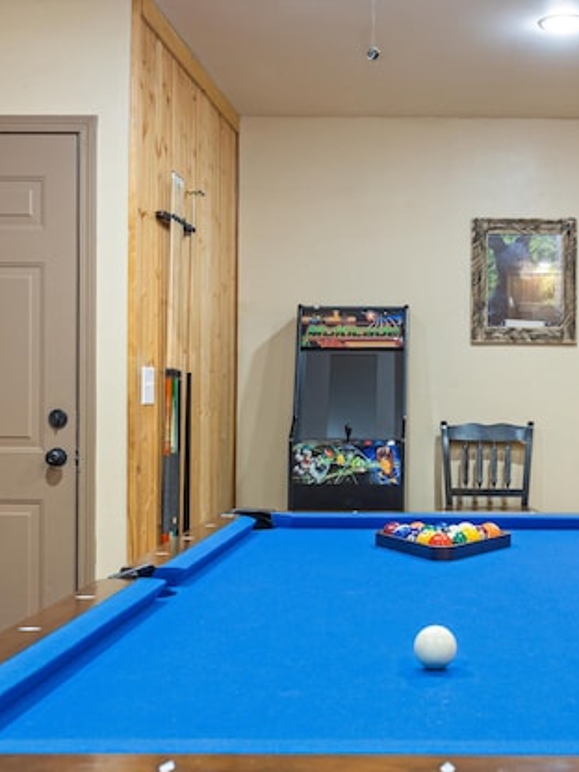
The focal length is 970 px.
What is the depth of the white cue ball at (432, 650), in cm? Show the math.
Endpoints: (435, 624), (435, 670)
Real span: about 6.7 cm
Span in pixels = 670 - 624 = 46 px
Distance from the camera = focal length * real span / span in pixels = 970 * 6.7 / 46 = 141.3 cm
